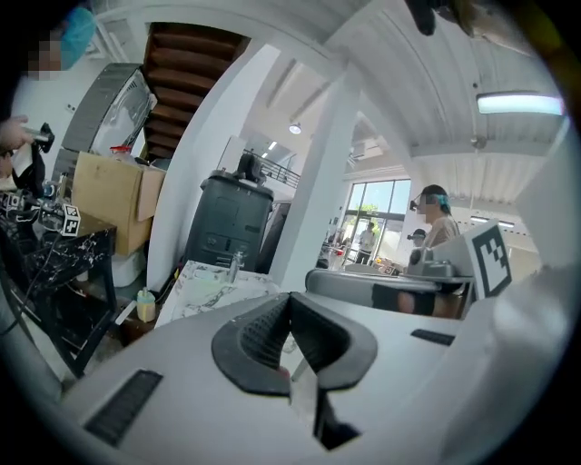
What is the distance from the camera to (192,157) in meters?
0.738

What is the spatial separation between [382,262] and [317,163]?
5.253 meters

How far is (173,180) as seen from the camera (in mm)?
646

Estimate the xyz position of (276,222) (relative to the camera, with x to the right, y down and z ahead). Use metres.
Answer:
(-0.126, -0.068, 1.387)

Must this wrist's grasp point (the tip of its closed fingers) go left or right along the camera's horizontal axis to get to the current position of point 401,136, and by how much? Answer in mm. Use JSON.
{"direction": "right", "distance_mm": 1524}

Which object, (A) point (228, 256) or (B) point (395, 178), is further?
(B) point (395, 178)

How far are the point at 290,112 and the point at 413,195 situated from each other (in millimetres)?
5739

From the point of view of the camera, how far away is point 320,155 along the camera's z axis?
808 millimetres

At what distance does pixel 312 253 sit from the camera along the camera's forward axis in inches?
34.40

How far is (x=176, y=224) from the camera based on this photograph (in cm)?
85.4

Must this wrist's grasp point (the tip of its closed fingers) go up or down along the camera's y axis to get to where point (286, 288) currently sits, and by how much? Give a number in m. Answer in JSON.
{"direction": "down", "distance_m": 0.329}

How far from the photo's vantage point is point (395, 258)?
4350 mm

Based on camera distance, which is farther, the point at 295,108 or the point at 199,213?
the point at 295,108

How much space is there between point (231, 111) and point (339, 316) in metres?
1.698

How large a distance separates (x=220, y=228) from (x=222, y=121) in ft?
3.322

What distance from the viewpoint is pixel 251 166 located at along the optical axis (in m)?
0.945

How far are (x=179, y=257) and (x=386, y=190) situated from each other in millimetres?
7203

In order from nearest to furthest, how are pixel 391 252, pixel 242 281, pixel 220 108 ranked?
pixel 242 281
pixel 220 108
pixel 391 252

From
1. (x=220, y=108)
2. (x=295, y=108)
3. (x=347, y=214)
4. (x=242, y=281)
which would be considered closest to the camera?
(x=242, y=281)

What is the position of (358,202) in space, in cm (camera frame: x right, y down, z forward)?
(348.1, -129.2, 637.7)

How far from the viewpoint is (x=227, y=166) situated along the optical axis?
72.30 inches

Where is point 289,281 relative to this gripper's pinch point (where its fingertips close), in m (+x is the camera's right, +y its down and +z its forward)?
(-0.005, 0.285, 0.723)

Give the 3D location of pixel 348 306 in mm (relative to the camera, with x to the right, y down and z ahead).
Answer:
(38, 51, 78)

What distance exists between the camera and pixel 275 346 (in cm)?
8.2

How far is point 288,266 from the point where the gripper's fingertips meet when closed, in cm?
72.5

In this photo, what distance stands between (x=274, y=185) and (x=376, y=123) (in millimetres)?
5080

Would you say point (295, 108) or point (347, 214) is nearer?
point (295, 108)
